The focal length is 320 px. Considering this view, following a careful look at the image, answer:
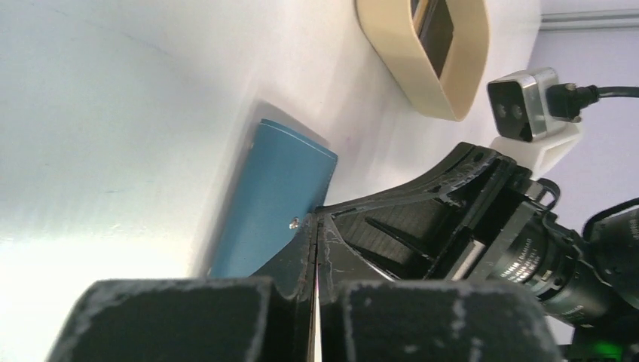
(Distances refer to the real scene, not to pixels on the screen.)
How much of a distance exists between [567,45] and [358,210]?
2.573 feet

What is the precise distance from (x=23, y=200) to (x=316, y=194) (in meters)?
0.14

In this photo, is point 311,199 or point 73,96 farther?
point 311,199

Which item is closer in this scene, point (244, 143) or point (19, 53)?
point (19, 53)

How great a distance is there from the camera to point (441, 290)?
0.110ft

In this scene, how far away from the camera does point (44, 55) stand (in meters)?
0.11

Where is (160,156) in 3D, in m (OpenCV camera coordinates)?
(-0.072, -0.012, 0.145)

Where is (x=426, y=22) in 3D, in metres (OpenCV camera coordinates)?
(0.095, -0.143, 0.288)

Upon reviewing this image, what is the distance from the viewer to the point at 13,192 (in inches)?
4.31

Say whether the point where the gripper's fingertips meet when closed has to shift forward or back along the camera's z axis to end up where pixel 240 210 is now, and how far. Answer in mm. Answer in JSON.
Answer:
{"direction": "forward", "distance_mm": 27}

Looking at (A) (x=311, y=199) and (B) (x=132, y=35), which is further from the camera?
(A) (x=311, y=199)

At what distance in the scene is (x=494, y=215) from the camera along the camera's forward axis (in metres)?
0.19

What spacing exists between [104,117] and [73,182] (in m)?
0.03

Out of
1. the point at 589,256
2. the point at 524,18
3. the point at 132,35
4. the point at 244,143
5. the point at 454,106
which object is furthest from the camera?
the point at 524,18

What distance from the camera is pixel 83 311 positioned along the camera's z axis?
0.107ft

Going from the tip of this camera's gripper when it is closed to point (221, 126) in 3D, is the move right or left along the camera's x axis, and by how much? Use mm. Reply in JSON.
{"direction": "left", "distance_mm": 49}

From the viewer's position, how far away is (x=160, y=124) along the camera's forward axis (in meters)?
0.14

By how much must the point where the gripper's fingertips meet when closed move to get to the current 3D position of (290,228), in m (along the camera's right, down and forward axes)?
(-0.017, 0.011, 0.050)

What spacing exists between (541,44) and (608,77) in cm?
15.1

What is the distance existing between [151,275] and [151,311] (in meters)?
0.14

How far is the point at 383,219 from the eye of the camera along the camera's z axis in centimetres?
21.0

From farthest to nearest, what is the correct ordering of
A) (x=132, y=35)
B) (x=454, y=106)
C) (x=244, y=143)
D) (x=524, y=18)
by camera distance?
(x=524, y=18) > (x=454, y=106) > (x=244, y=143) > (x=132, y=35)

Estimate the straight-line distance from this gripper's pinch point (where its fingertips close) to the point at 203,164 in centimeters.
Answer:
6.5

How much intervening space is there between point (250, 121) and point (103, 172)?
75mm

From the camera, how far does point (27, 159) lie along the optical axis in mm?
110

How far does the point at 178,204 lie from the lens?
0.516ft

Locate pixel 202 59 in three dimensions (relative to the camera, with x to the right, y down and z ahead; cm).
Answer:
(-5.5, -5.6, 14.9)
